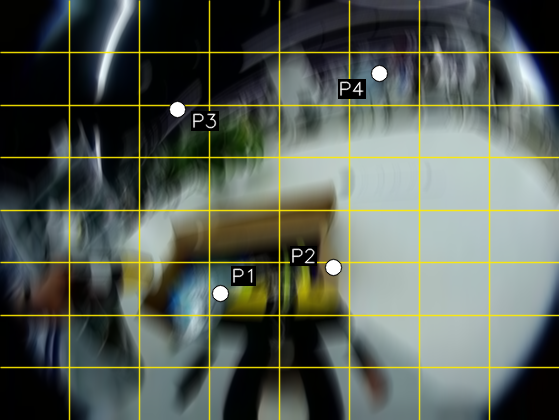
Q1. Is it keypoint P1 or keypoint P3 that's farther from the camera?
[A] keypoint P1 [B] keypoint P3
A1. [B] keypoint P3

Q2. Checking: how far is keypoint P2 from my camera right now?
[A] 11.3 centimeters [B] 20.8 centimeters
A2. [B] 20.8 centimeters

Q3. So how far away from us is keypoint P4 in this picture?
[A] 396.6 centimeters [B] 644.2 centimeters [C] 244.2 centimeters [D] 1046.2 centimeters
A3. [A] 396.6 centimeters

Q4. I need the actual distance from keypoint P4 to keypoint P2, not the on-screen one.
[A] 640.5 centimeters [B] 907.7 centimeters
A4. [A] 640.5 centimeters

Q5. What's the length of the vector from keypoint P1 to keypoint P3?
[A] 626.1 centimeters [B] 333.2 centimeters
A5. [A] 626.1 centimeters

